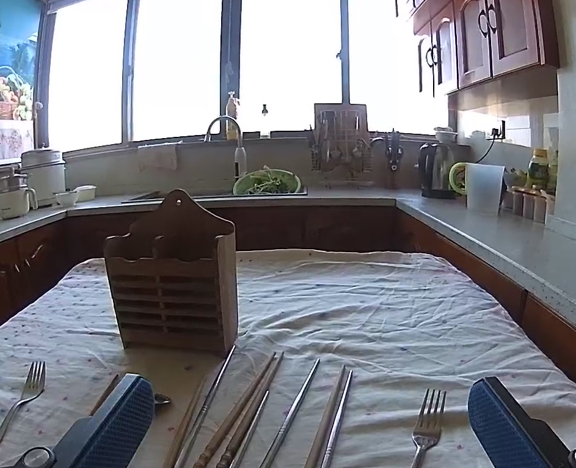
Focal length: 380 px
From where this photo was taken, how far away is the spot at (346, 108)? 1.78 m
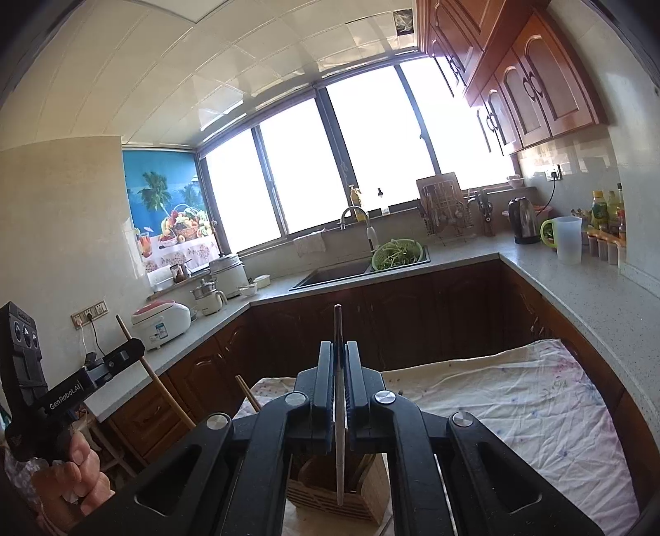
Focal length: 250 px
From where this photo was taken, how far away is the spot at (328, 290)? 1.32 m
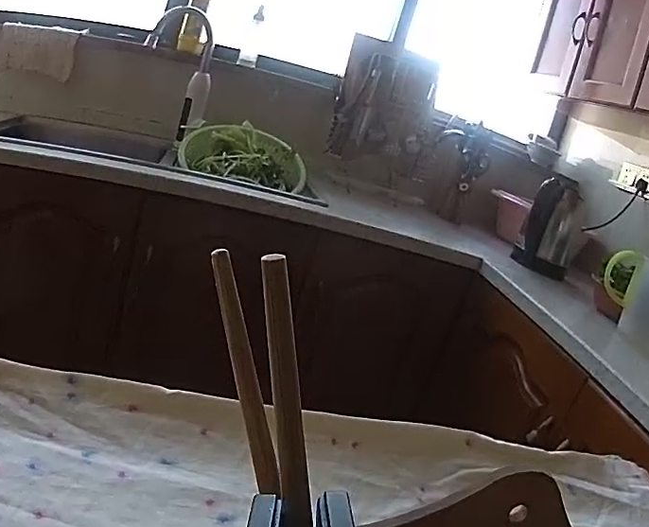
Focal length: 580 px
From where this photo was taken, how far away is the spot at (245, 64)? 1.57 m
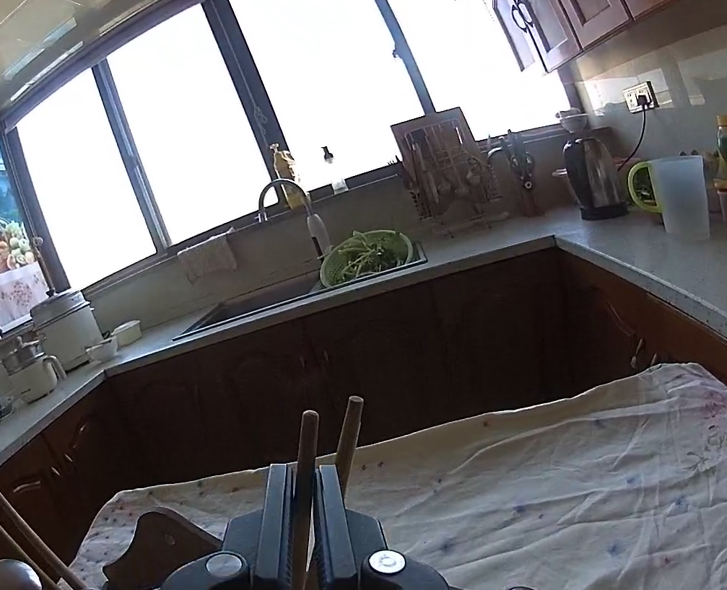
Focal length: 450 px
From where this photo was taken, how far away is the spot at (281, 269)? 1.69 m
